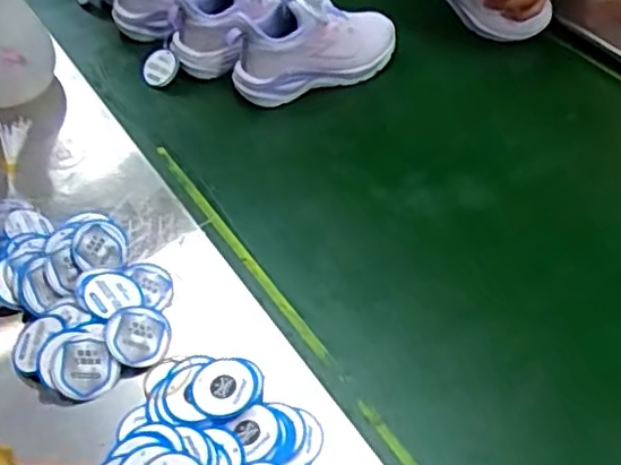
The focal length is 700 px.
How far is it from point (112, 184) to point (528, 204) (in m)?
0.42

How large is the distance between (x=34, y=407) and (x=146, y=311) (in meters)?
0.11

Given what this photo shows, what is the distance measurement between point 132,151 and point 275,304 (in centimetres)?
21.3

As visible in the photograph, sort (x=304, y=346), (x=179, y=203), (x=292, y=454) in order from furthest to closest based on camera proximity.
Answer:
(x=179, y=203) > (x=304, y=346) > (x=292, y=454)

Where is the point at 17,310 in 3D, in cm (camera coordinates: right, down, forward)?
(-23.0, 6.1, 55.2)

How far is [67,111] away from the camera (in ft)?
2.39

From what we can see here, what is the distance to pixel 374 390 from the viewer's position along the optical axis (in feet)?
1.88

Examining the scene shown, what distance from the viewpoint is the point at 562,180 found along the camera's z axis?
0.74 m

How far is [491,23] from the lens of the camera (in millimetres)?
850

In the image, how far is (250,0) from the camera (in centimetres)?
73.5

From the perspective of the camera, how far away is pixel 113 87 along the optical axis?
794mm

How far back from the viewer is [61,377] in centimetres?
51.0

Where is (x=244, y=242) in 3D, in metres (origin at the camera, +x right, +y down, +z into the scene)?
(-0.061, 0.009, 0.649)

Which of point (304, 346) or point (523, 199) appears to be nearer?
point (304, 346)

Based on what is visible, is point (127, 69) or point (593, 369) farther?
point (127, 69)

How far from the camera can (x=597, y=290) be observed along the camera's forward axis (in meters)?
0.67

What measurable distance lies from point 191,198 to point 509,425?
35.4 centimetres

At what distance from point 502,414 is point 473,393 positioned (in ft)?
0.09

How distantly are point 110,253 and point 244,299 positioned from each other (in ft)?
0.39

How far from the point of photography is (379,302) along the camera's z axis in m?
0.62

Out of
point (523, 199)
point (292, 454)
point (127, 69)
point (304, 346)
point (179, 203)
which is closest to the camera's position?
point (292, 454)

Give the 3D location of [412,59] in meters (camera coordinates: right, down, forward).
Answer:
(0.121, -0.206, 0.824)

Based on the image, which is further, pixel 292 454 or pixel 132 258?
pixel 132 258
